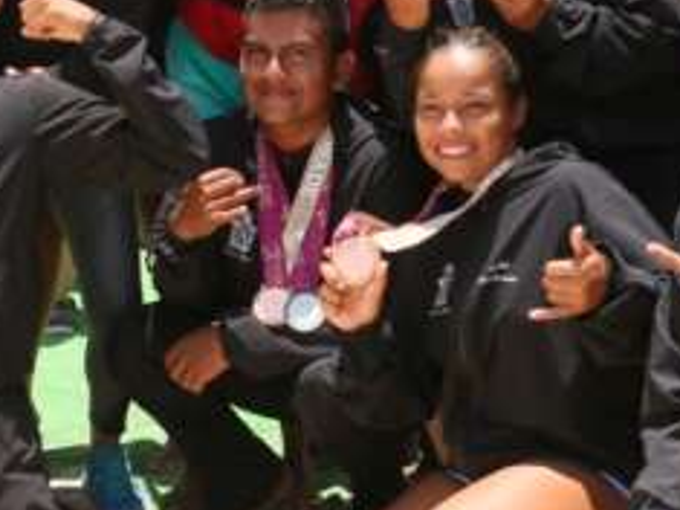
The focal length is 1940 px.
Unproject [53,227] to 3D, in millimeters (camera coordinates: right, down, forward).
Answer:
(-603, -58, 4087)

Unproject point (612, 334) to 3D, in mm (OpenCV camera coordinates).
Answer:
(492, 144, 3510)

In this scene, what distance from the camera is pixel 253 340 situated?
405cm

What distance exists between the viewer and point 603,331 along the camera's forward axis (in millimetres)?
3512

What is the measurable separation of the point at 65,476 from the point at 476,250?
1.55 m

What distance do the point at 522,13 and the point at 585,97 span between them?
0.85ft

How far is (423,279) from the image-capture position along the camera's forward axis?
380 cm

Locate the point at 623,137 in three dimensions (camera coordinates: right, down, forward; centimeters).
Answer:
(58, -24, 394)

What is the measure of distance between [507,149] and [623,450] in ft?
2.06

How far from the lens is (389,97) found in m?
4.02

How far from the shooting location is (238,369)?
4.12m

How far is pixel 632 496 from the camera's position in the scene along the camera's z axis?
305 cm

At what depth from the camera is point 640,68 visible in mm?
3818

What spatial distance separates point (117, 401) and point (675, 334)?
1.69 metres

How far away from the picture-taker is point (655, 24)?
3.80 metres

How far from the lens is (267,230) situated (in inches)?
161
